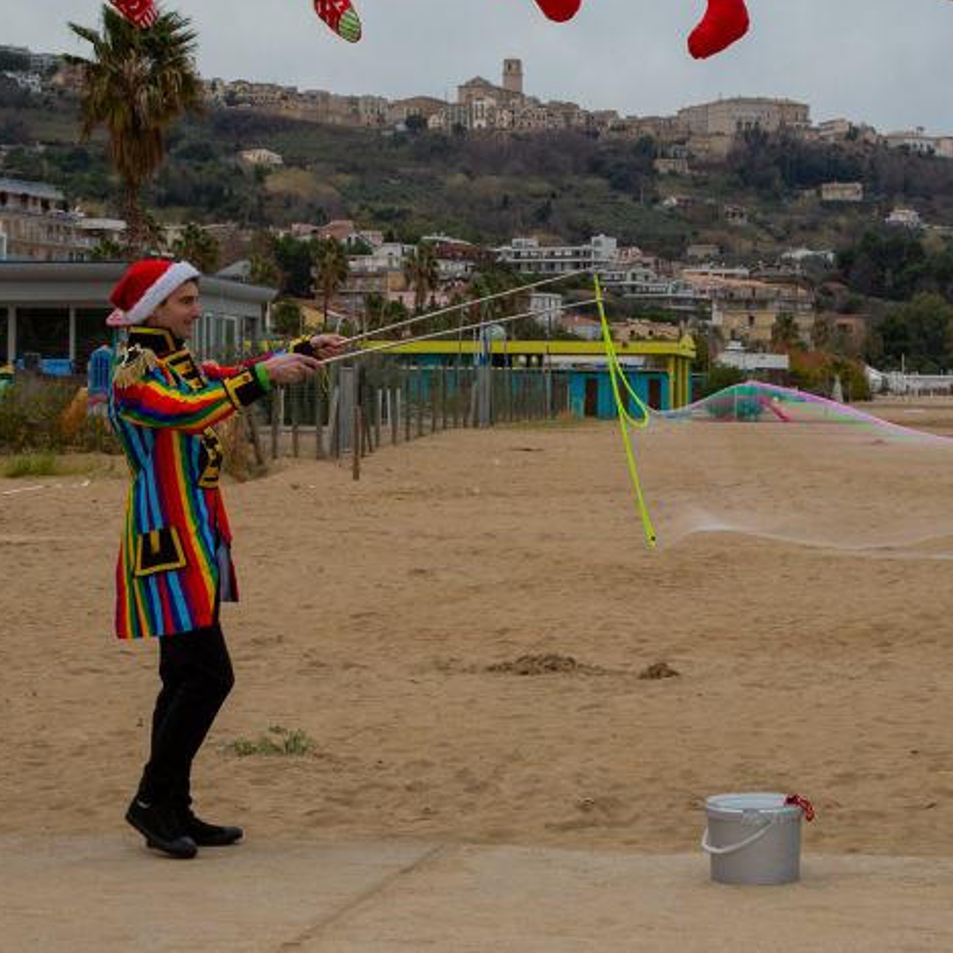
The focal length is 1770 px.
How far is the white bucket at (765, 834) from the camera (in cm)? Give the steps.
Opposite edges: (704, 817), (814, 817)
True span ≈ 34.8 cm
Span in the image = 814 - 704 = 110 px
Distance = focal length · true span / span in the image = 1770 · 34.8 / 110 = 560.0 cm
